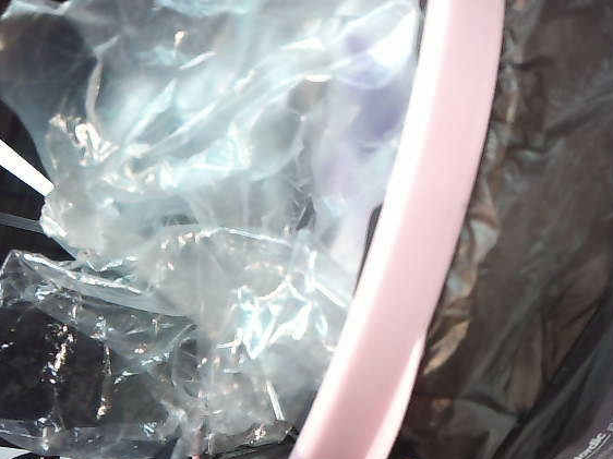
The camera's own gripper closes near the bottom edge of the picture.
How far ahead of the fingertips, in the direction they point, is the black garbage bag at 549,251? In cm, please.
2.3 cm.
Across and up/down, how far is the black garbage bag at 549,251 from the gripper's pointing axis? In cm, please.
Right 5.0 cm, then up 3.2 cm.
